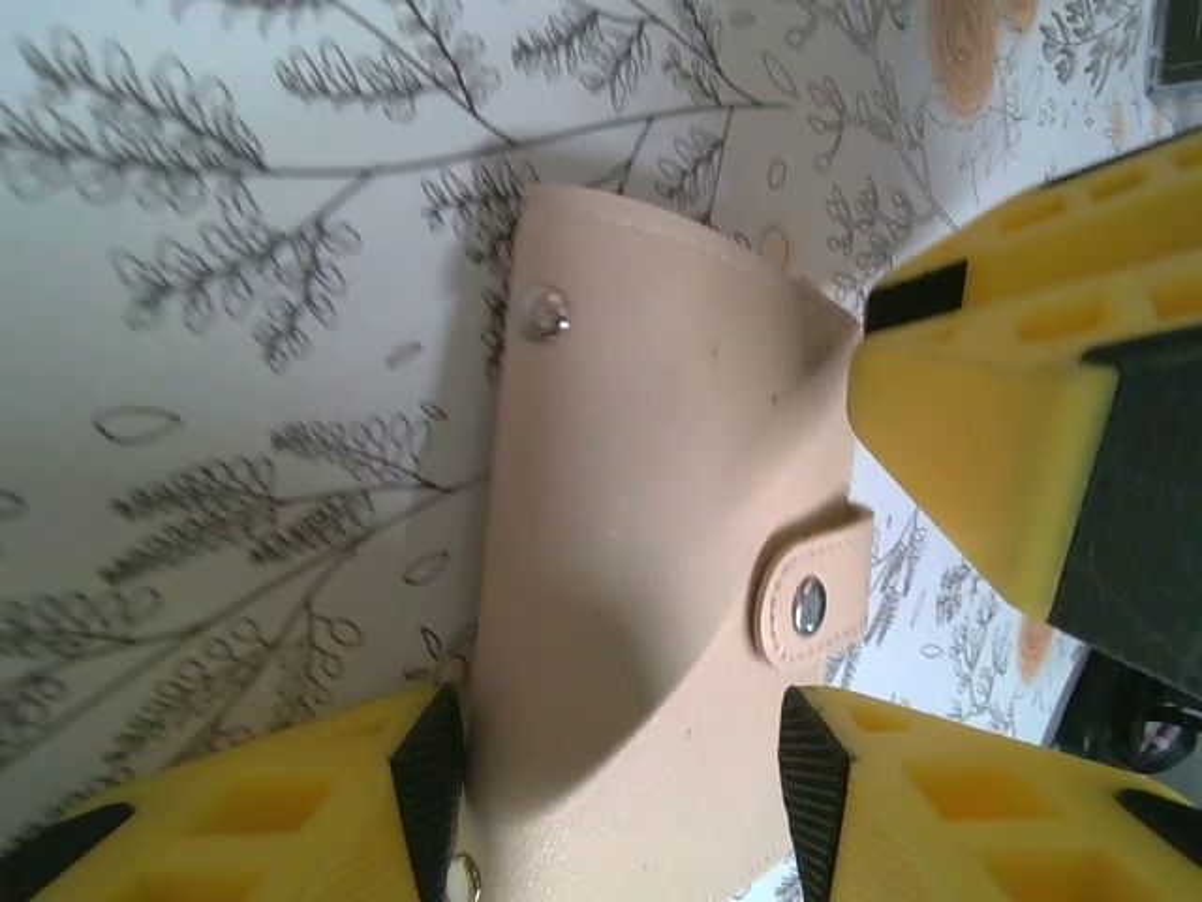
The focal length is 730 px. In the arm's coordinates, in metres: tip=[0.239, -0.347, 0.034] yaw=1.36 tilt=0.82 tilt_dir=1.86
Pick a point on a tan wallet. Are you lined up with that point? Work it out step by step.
Tan wallet: pixel (678, 559)
Spot straight below the gripper: (599, 709)
Offset right in the image ≈ 0.013 m
Offset up in the image ≈ 0.019 m
Image right, in the arm's axes = (cos(yaw), sin(yaw)) = (cos(1.36), sin(1.36)) = (0.209, 0.978)
Image up, in the arm's axes = (-sin(yaw), cos(yaw)) = (-0.978, 0.209)
Move = offset right × image right + offset up × image up = 0.013 × (0.209, 0.978) + 0.019 × (-0.978, 0.209) = (-0.016, 0.017) m
Target = tip + move = (0.239, -0.347) + (-0.016, 0.017) = (0.223, -0.330) m
Distance to move = √((-0.016)² + 0.017²) = 0.023 m
Lined up (within 0.02 m)? 0.023 ≥ 0.02, so no
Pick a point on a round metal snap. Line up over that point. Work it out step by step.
Round metal snap: pixel (812, 592)
Spot straight below the gripper: (599, 709)
Offset right in the image ≈ 0.046 m
Offset up in the image ≈ 0.007 m
Image right, in the arm's axes = (cos(yaw), sin(yaw)) = (cos(1.36), sin(1.36)) = (0.209, 0.978)
Image up, in the arm's axes = (-sin(yaw), cos(yaw)) = (-0.978, 0.209)
Move = offset right × image right + offset up × image up = 0.046 × (0.209, 0.978) + 0.007 × (-0.978, 0.209) = (0.003, 0.046) m
Target = tip + move = (0.239, -0.347) + (0.003, 0.046) = (0.242, -0.301) m
Distance to move = √(0.003² + 0.046²) = 0.046 m
Lined up before the move (within 0.02 m)? 0.046 ≥ 0.02, so no
